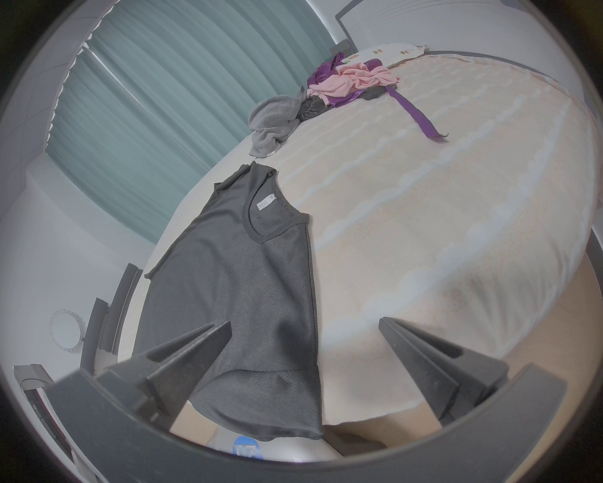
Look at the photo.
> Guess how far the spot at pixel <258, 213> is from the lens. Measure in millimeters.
237
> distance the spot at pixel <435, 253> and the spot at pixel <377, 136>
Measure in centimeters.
18.7
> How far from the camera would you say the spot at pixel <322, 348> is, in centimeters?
9.8
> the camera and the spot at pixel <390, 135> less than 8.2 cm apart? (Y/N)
N.
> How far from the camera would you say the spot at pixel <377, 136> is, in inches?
7.5
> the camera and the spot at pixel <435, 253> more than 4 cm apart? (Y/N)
Y.
